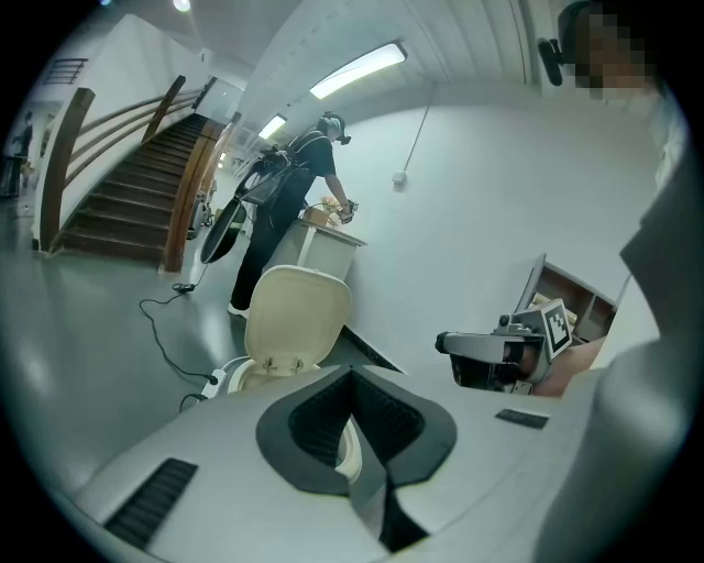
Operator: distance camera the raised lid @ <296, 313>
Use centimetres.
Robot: That's 31.6 cm.
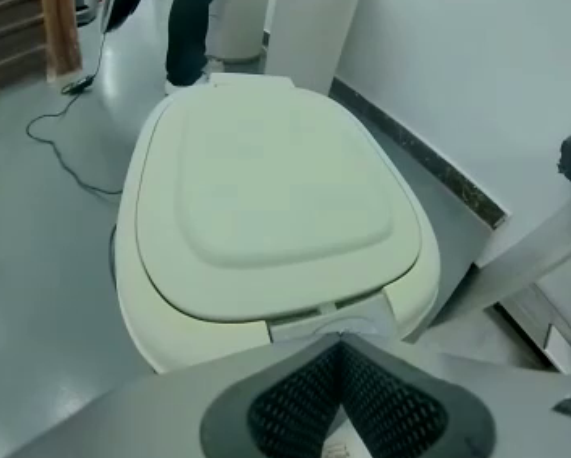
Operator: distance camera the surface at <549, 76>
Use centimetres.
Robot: That's 40.2 cm.
